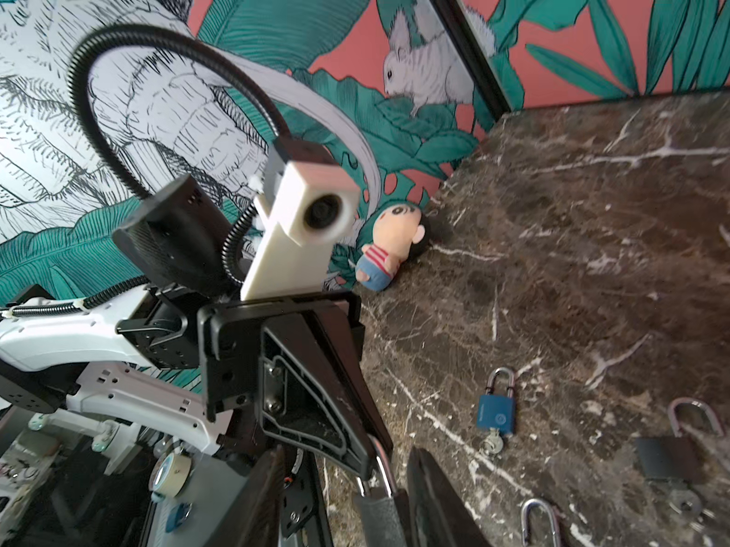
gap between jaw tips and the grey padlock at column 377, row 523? 3 centimeters.
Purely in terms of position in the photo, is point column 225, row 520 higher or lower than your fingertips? Lower.
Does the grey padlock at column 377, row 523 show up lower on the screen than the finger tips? Yes.
